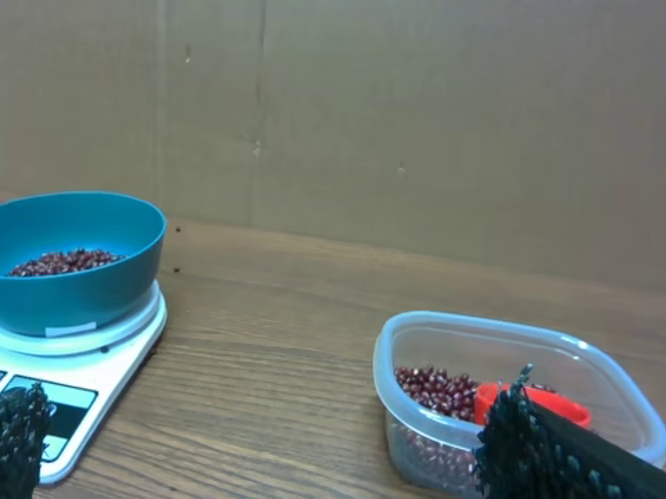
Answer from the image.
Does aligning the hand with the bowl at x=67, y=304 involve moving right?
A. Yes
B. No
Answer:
B
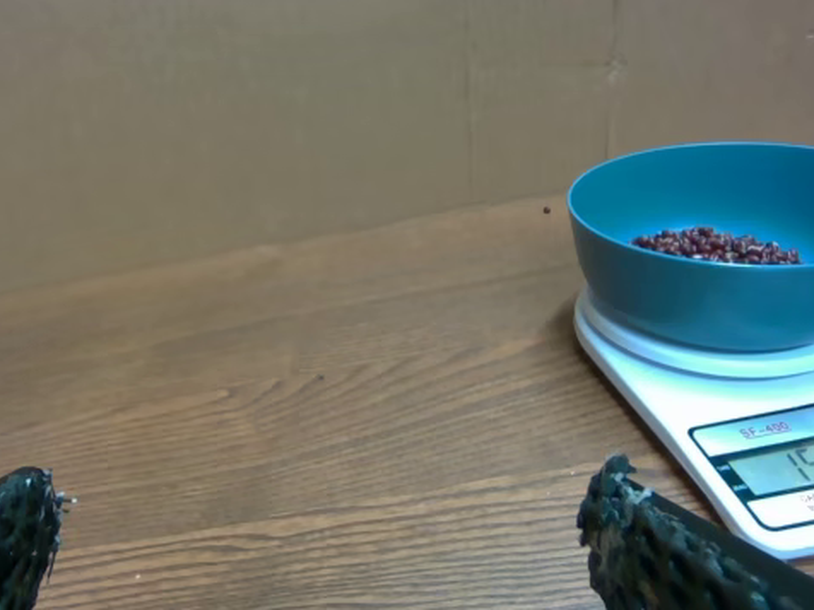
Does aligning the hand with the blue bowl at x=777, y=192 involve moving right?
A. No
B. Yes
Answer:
B
